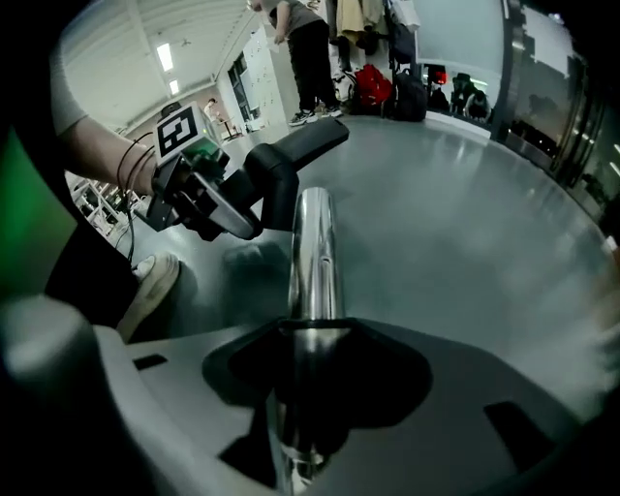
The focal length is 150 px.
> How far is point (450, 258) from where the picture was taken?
~17.1 centimeters
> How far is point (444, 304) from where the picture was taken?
~13.7 centimeters
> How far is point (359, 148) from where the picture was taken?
~48.8 centimeters
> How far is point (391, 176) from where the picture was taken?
~32.9 centimeters
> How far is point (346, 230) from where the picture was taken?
~23.8 centimeters
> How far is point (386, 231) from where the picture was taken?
~22.4 centimeters
